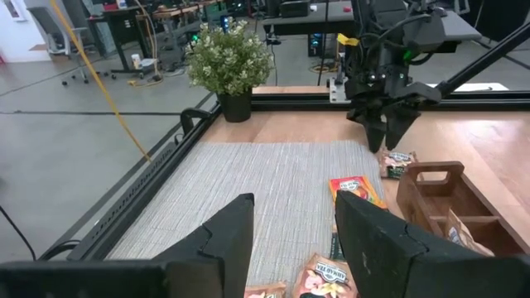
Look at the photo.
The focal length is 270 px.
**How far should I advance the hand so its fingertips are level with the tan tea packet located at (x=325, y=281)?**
about 130 mm

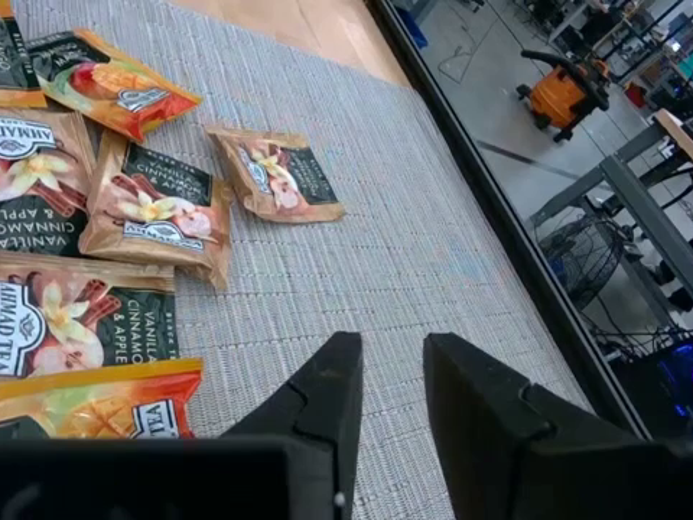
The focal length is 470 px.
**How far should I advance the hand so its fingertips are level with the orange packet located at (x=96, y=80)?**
about 150 mm

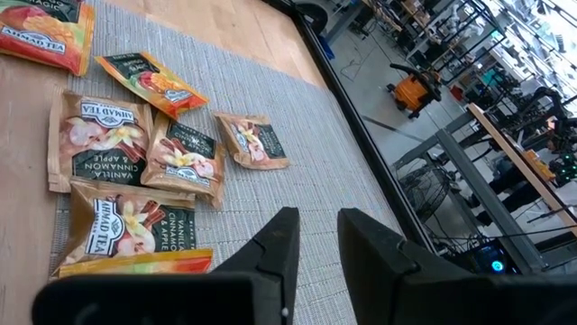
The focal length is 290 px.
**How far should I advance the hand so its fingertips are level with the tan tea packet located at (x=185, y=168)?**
about 109 mm

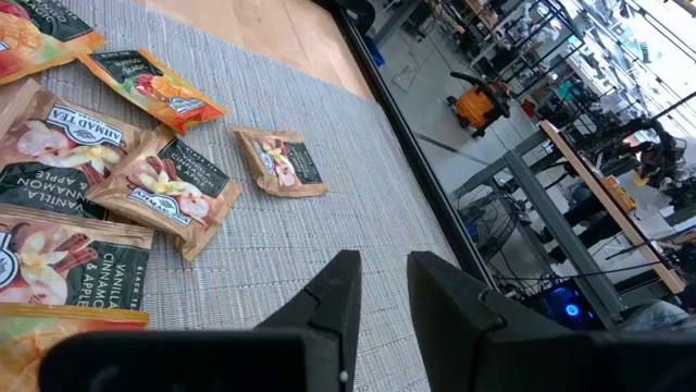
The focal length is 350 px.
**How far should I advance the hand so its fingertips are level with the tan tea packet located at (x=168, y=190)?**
about 96 mm

